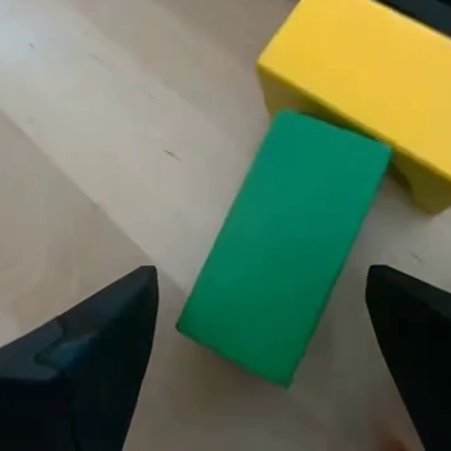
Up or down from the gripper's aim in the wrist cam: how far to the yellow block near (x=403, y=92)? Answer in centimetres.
A correction of 4.9 cm up.
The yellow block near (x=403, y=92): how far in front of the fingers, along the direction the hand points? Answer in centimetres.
0.6 cm ahead.
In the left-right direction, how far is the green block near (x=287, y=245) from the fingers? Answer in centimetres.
My estimate is 0.5 cm right.
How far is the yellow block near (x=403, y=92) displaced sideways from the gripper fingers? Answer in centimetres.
3.2 cm right, more or less.
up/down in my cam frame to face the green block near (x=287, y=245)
Nudge it up.
